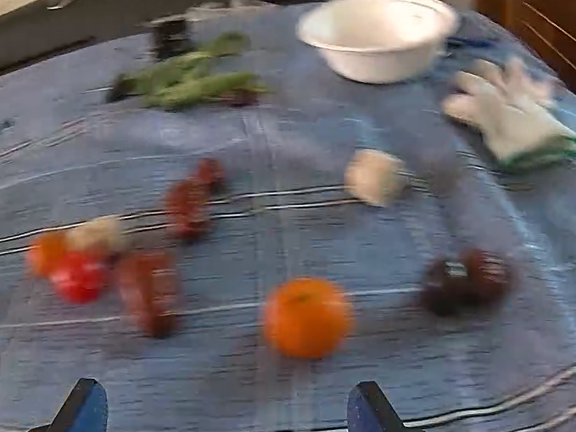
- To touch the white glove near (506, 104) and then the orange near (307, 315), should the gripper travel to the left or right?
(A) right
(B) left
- (B)
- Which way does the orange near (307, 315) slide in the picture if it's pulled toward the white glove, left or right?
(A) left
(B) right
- (B)
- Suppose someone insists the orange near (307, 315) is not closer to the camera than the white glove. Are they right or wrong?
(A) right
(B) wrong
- (B)
